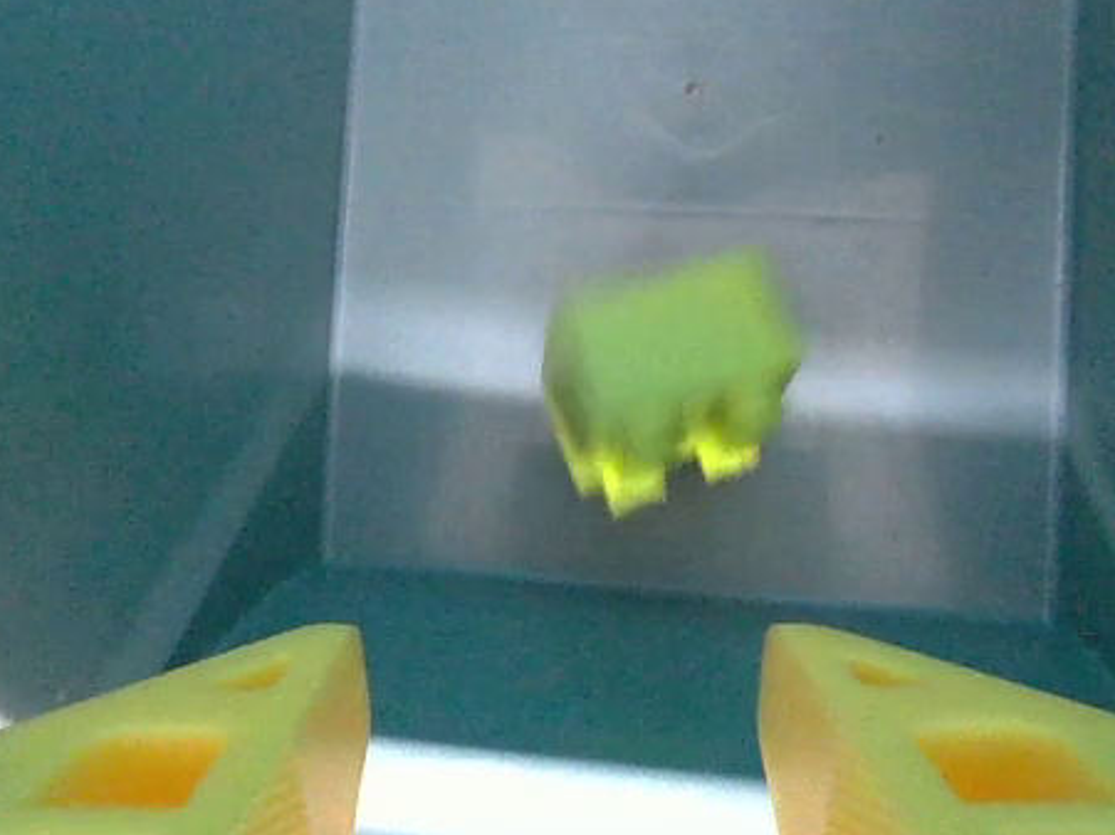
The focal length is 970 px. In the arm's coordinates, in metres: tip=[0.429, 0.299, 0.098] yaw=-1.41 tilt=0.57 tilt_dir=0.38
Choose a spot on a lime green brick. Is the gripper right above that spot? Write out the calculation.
Lime green brick: at (666, 374)
Where the gripper would land: (622, 552)
Error right in the image ≈ 0.009 m
Error up in the image ≈ 0.030 m
Image right, in the arm's axes = (cos(yaw), sin(yaw)) = (cos(-1.41), sin(-1.41)) = (0.160, -0.987)
Image up, in the arm's axes = (-sin(yaw), cos(yaw)) = (0.987, 0.160)
Move = error right × image right + error up × image up = 0.009 × (0.160, -0.987) + 0.030 × (0.987, 0.160) = (0.031, -0.004) m
Goal = tip + move = (0.429, 0.299) + (0.031, -0.004) = (0.460, 0.295) m
Distance to move = √(0.031² + (-0.004)²) = 0.031 m
Lined up (within 0.02 m)? 0.031 ≥ 0.02, so no
